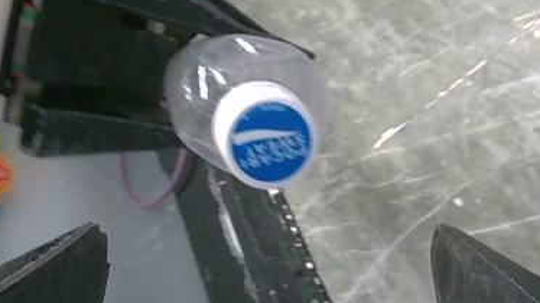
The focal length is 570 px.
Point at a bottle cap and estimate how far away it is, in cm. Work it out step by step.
Position in the image: (264, 132)
Opposite edges: (230, 91), (296, 176)
Size in pixels = sqrt((296 - 230)^2 + (176 - 91)^2) = 108 px
Actual size ≈ 3.3 cm
Depth = focal length * actual size / size in pixels = 570 * 3.3 / 108 = 17.4 cm
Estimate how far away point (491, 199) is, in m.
0.42
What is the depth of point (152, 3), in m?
0.24
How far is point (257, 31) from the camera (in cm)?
26.8
